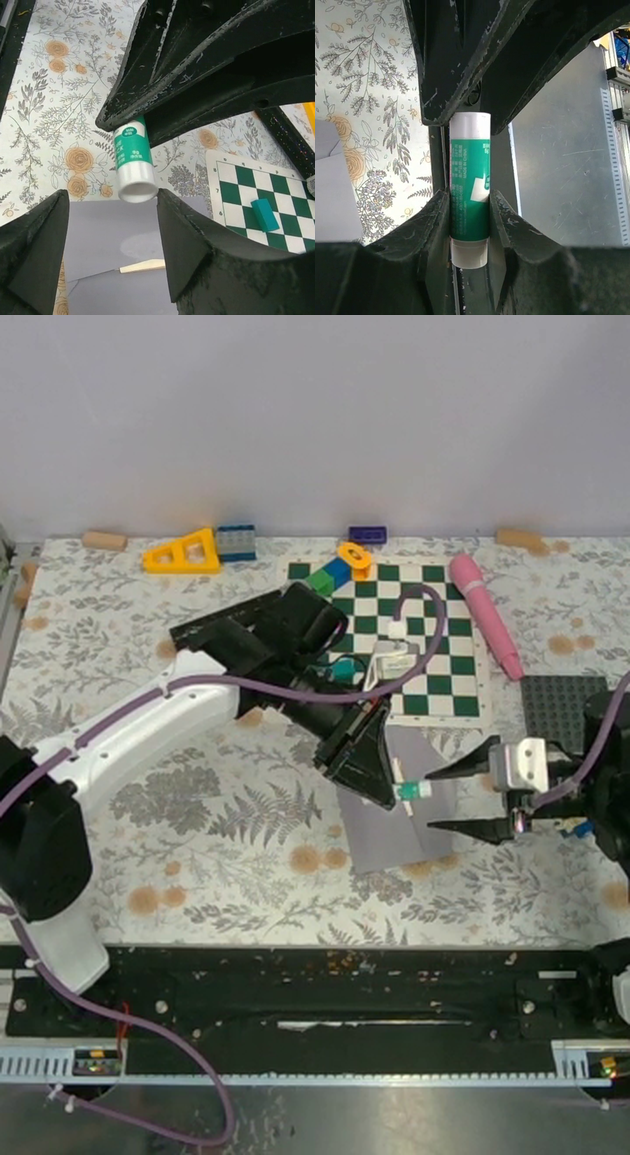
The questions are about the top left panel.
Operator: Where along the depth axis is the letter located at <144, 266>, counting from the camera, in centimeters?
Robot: 35.0 cm
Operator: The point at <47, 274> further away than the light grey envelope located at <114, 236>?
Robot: no
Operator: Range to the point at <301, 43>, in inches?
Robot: 5.8 in
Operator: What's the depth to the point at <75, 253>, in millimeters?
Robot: 320 mm
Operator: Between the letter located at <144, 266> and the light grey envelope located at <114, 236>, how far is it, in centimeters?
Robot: 5.1 cm
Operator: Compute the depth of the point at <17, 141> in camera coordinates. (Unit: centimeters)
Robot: 35.5 cm
